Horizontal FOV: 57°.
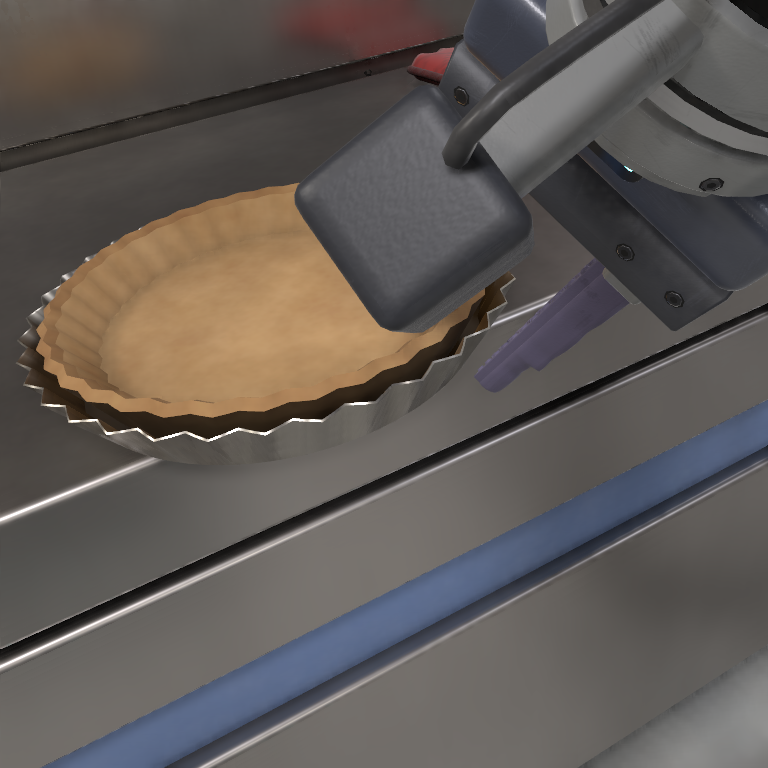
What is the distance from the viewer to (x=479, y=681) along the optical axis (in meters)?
0.505

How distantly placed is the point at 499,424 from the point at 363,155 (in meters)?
0.311

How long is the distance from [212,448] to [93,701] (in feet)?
0.565

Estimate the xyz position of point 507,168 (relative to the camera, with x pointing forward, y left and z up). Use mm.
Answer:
(96, -17, 29)

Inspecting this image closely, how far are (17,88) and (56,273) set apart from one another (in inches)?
10.25

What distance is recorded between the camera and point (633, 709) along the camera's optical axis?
67.2cm

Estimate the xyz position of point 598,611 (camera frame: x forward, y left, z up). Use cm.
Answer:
(53.5, -16.3, -17.3)

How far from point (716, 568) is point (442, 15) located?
0.595 m

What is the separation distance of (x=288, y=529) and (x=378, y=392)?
108mm

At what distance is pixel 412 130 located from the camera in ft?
0.286

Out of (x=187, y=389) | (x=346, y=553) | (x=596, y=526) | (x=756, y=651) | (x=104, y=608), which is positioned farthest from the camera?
(x=756, y=651)

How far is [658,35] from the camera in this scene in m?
0.099

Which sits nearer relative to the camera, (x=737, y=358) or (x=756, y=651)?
(x=737, y=358)

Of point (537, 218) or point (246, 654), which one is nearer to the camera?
point (246, 654)

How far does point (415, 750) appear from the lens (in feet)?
1.683

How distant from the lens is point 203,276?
385 mm

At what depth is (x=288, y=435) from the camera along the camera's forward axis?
25.8cm

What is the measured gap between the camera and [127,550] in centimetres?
30.2

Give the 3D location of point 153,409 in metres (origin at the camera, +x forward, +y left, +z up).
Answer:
(0.259, 0.085, -0.009)

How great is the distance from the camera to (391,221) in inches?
3.48

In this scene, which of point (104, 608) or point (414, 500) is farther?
point (414, 500)

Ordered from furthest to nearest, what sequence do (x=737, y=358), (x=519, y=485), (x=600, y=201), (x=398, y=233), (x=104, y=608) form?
(x=737, y=358), (x=519, y=485), (x=104, y=608), (x=600, y=201), (x=398, y=233)

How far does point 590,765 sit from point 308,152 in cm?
64.5
